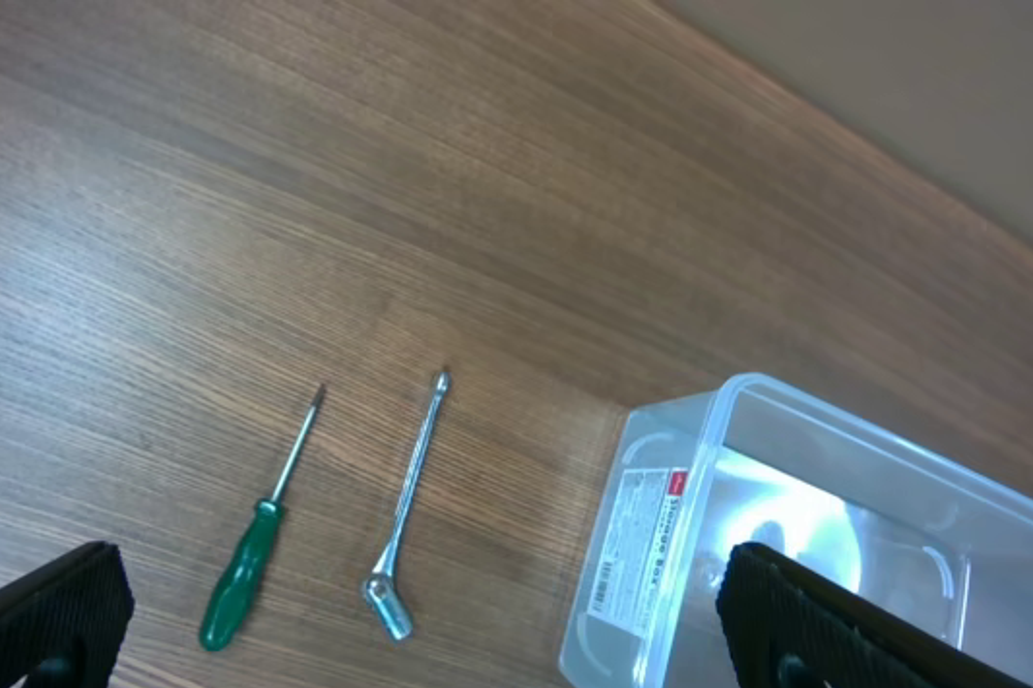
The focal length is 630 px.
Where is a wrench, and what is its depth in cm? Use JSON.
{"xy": [378, 592], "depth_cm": 32.8}
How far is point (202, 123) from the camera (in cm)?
34.8
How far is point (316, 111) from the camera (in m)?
0.367
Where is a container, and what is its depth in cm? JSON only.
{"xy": [749, 464], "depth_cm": 40.4}
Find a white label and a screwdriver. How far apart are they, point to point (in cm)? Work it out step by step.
White label: at (642, 520), depth ~ 31.8 cm
Screwdriver: at (231, 597), depth ~ 30.5 cm
Gap in the image plane ~ 20.7 cm
Depth gap = 31.8 - 30.5 = 1.3 cm
Straight-line distance = sqrt(gap in the image plane**2 + depth gap**2) = sqrt(20.7**2 + 1.3**2) = 20.7 cm
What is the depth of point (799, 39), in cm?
43.2
